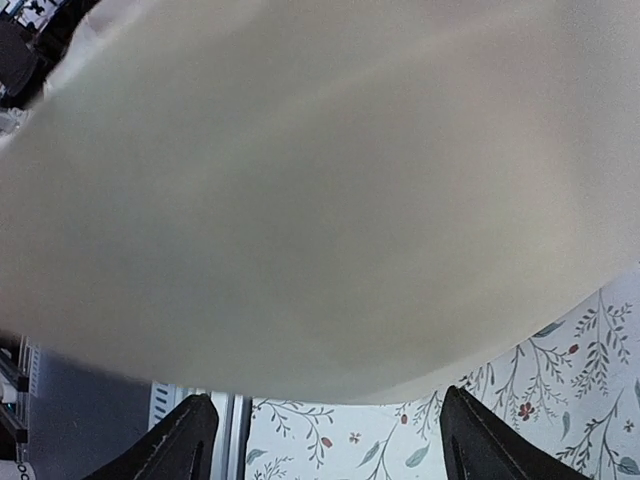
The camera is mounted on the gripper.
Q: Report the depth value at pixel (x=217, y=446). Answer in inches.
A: It's about 11.3 in away.
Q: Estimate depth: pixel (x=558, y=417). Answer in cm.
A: 19.8 cm or so.
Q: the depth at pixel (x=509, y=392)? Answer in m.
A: Close to 0.221 m.
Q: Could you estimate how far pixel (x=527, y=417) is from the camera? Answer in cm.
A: Somewhere near 20.9 cm.
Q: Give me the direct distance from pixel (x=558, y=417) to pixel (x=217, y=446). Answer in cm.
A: roughly 31.3 cm
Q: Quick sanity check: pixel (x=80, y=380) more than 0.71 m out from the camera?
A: no
